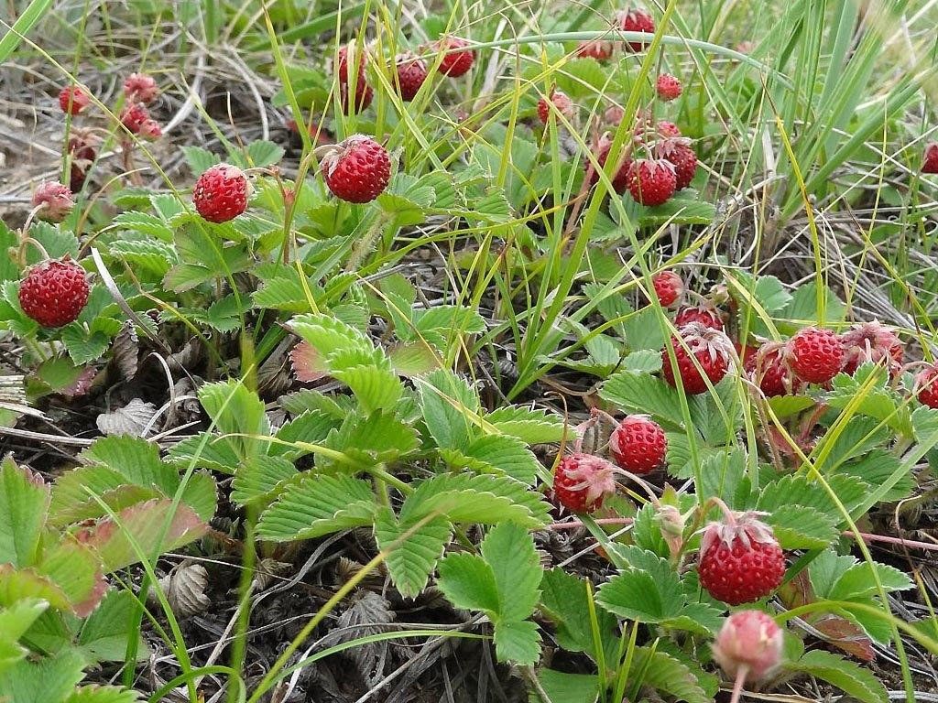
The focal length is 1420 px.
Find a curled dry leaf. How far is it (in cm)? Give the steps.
Pixel: (126, 418)
Endpoints: (98, 428), (156, 408)
Size in pixels = √((156 − 98)² + (428 − 408)²) = 61 px
Actual size ≈ 1.3 cm
Distance = focal length × actual size / size in pixels = 1420 × 1.3 / 61 = 30.3 cm
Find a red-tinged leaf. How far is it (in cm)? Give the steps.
Pixel: (142, 533)
Endpoints: (81, 543), (201, 519)
Size in pixels = √((201 − 81)² + (543 − 519)²) = 122 px
Actual size ≈ 2.0 cm
Distance = focal length × actual size / size in pixels = 1420 × 2.0 / 122 = 23.3 cm
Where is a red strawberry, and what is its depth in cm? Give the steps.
Pixel: (740, 558)
Endpoints: (737, 513), (742, 601)
Size in pixels = √((742 − 737)² + (601 − 513)²) = 88 px
Actual size ≈ 1.4 cm
Distance = focal length × actual size / size in pixels = 1420 × 1.4 / 88 = 22.6 cm
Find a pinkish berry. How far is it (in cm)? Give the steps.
Pixel: (748, 645)
Endpoints: (728, 675), (768, 616)
Size in pixels = √((768 − 728)² + (675 − 616)²) = 71 px
Actual size ≈ 1.0 cm
Distance = focal length × actual size / size in pixels = 1420 × 1.0 / 71 = 20.0 cm
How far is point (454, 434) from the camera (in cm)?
25.7
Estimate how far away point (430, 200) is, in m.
0.29
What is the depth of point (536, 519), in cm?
23.8
